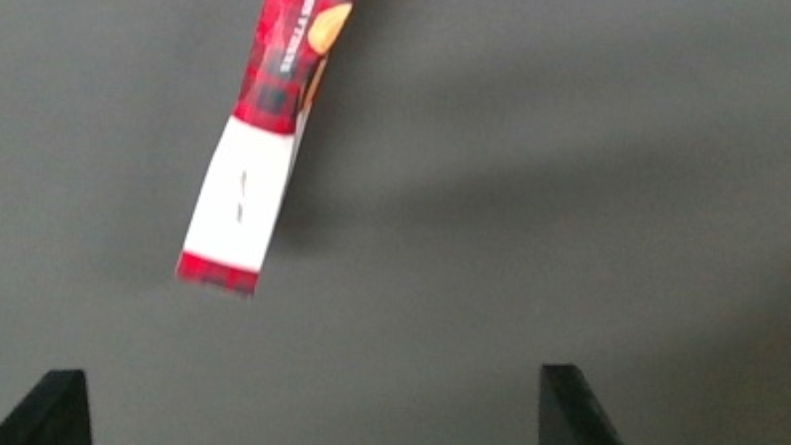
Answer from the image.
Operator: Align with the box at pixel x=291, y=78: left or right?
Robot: Left.
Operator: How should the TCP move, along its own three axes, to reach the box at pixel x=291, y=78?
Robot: Left: 21 mm, up: 41 mm, forward: 209 mm.
